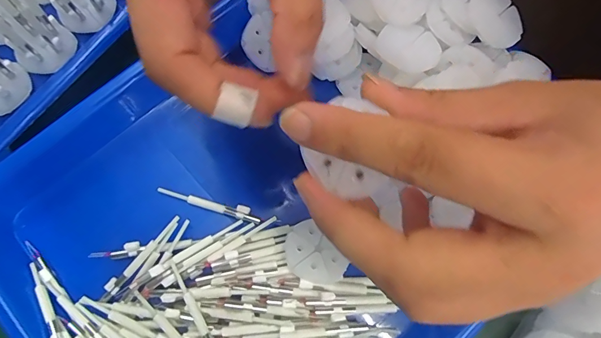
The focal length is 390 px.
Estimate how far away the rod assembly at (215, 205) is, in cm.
24.0
